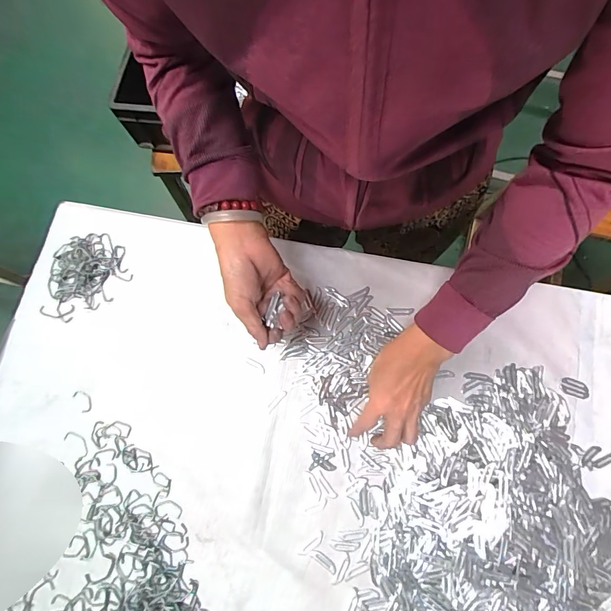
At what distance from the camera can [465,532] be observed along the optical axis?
1.357ft

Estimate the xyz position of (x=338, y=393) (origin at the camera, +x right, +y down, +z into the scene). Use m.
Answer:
(0.042, 0.110, 0.469)

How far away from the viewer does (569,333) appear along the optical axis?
49.0 centimetres

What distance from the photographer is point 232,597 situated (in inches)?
16.91

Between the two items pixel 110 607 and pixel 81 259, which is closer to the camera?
pixel 110 607

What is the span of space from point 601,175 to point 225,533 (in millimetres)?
509

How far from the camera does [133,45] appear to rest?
349 mm

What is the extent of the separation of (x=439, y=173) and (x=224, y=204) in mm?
225

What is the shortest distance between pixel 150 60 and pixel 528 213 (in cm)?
36.5

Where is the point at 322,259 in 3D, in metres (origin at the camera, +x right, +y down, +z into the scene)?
(0.024, -0.064, 0.519)

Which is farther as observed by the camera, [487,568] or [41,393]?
[41,393]

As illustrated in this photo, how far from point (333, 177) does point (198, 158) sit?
13.7 cm

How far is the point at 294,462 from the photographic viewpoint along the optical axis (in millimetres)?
460

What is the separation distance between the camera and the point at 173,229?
59.2 cm

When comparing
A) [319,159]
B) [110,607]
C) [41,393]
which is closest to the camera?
[319,159]

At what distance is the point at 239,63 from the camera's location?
248mm

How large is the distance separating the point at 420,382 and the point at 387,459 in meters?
0.14

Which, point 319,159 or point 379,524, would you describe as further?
point 379,524

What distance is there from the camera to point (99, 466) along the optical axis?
46.2 centimetres

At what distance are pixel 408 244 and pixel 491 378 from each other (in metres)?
0.25

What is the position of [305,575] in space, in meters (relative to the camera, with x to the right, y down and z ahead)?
(0.000, 0.315, 0.433)

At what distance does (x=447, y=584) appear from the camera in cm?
41.3

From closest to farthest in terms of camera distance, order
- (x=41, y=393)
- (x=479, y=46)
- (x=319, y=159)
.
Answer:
(x=479, y=46) → (x=319, y=159) → (x=41, y=393)
